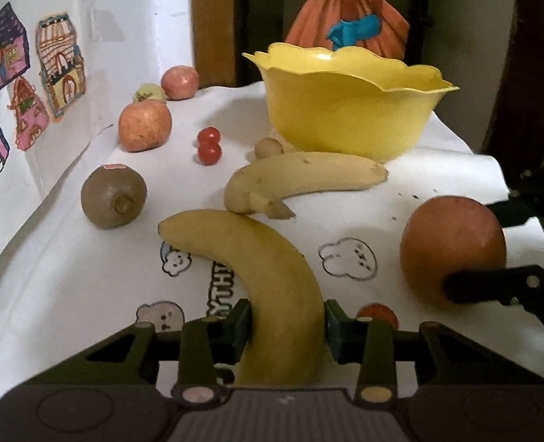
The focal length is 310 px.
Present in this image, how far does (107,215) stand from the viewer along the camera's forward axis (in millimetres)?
207

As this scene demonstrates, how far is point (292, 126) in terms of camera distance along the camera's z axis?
0.279 m

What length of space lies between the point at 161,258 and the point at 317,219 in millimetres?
122

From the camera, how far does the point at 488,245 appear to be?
5.13 inches

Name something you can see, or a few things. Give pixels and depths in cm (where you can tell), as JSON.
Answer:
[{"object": "free banana", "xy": [305, 182], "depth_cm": 24.3}, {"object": "smaller apple", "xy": [179, 82], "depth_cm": 45.3}, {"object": "held banana", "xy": [268, 277], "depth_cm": 14.7}, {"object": "small brown round fruit", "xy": [268, 148], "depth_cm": 28.9}, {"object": "white printed table cover", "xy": [440, 195]}, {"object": "greenish fruit", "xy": [150, 92], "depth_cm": 40.3}]

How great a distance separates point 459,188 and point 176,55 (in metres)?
0.521

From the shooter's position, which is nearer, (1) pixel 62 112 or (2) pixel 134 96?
(1) pixel 62 112

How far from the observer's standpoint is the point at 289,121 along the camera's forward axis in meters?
0.279

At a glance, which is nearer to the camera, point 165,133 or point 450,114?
point 165,133

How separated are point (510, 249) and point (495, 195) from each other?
0.091m

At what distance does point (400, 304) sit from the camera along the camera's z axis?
0.174 m

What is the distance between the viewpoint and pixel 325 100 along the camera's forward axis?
9.08 inches

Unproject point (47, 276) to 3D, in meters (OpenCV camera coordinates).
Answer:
(-0.173, 0.040, 0.183)

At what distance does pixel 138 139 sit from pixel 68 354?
0.246 meters

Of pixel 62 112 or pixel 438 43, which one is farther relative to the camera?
pixel 438 43

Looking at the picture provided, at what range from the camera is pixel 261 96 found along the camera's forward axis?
1.579 ft

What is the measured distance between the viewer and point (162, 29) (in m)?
0.457

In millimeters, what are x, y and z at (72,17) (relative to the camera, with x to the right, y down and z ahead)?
(-208, -211, 208)
